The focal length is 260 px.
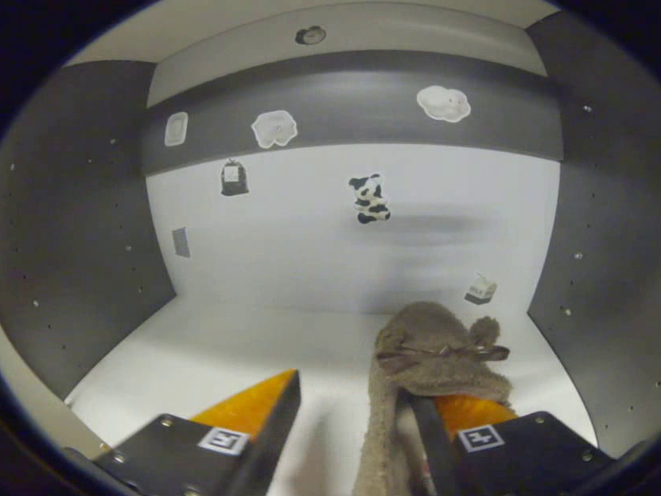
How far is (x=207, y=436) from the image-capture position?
0.196ft

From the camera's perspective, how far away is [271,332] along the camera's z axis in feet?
0.864

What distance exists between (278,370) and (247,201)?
0.193 m

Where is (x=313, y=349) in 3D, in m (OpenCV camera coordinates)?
(-0.019, 0.114, 0.235)

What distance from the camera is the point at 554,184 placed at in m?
0.179

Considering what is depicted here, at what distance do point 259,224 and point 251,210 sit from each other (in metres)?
0.019

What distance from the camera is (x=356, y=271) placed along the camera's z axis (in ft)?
0.868

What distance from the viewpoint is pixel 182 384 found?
0.180m

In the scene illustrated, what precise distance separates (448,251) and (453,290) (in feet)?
0.177

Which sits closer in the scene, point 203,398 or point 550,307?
point 203,398

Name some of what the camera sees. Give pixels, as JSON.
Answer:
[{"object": "brown fuzzy shoe", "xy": [436, 355]}]

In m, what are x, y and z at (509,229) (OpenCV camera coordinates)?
(0.179, -0.024, 0.212)

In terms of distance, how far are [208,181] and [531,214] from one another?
1.139 ft

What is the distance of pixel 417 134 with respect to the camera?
0.199 meters

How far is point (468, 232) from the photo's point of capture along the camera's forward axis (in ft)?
0.734

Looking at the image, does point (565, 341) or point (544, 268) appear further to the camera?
point (544, 268)

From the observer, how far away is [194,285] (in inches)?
12.74
